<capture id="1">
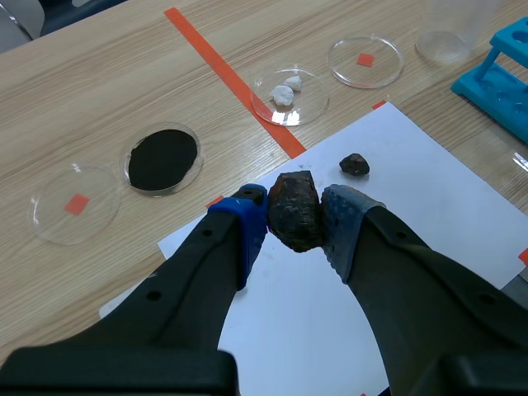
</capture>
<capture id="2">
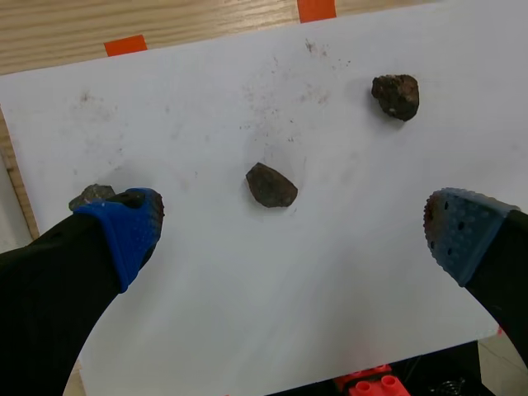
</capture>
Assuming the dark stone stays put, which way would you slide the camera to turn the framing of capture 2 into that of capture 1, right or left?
Left
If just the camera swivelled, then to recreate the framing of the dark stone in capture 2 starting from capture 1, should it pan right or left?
Right
